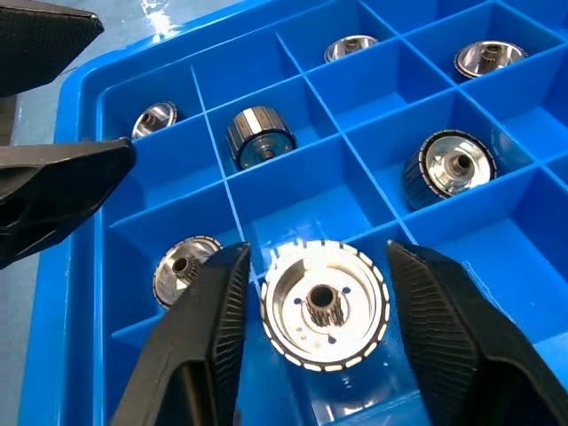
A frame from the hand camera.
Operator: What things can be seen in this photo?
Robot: Round metal parts, a divided blue tray, black gripper fingers
Operator: In this photo, does the point at (536, 38) lie less than 40 centimetres from the point the shot was taken from? Return JSON.
Robot: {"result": true}
Operator: Need depth of the roller at (326, 307) from the camera. Measure in centimetres. Return JSON.
Robot: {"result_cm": 10.5}
Operator: The roller at (326, 307) from the point at (320, 270), distance? Measure in centimetres. Return JSON.
Robot: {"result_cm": 1.8}
Operator: Who is nearer to the camera, the point at (331, 343) or the point at (474, 320)? Return JSON.
Robot: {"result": "point at (474, 320)"}
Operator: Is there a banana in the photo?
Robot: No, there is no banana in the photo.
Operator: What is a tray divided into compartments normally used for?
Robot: Sorting and storing small items
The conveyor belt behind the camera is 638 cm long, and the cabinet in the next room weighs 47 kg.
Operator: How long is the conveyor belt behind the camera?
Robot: The conveyor belt behind the camera is 638 cm long.
